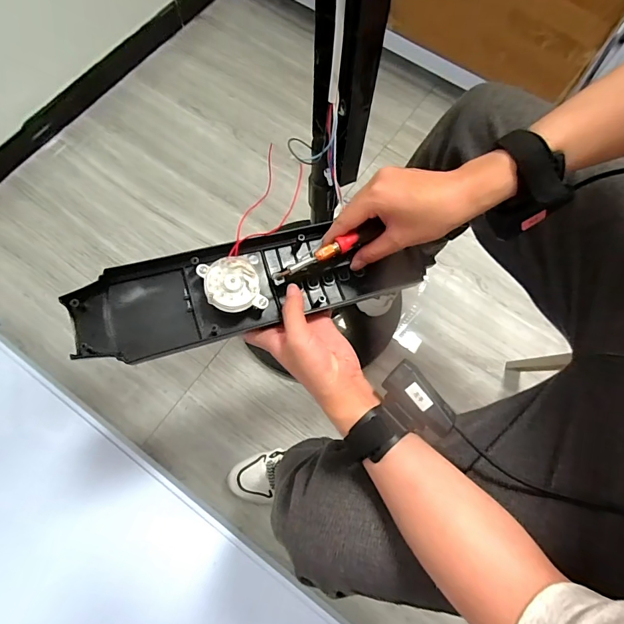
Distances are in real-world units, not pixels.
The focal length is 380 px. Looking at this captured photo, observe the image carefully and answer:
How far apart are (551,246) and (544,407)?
0.18 metres

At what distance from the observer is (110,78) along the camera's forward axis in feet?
3.89

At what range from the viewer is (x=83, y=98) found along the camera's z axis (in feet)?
3.92

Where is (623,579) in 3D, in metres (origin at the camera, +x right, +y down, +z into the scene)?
(0.258, 0.222, 0.318)

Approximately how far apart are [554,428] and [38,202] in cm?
124.7

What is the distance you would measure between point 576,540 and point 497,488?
0.07 m

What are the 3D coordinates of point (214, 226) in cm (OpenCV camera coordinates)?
(-25.9, -22.9, 102.0)

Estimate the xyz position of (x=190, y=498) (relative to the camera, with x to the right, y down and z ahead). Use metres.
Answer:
(-0.222, 0.342, 0.701)

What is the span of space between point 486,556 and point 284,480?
249 millimetres

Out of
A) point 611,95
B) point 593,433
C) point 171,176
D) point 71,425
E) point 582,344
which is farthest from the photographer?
point 171,176

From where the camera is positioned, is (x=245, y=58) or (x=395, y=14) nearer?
(x=395, y=14)

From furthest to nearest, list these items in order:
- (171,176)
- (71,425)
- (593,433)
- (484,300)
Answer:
1. (171,176)
2. (484,300)
3. (71,425)
4. (593,433)

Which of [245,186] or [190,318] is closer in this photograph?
[190,318]

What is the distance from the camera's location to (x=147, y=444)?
85.0 cm

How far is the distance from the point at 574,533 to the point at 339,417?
0.22m

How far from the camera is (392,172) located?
13.35 inches

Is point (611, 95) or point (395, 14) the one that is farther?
point (395, 14)

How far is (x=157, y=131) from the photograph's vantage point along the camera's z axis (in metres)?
1.10

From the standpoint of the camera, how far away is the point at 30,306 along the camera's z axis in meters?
0.94

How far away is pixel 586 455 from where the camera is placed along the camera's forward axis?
0.34 meters

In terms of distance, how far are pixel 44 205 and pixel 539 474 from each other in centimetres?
123.0

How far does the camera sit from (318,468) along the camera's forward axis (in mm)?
391

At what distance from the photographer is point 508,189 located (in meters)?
0.32
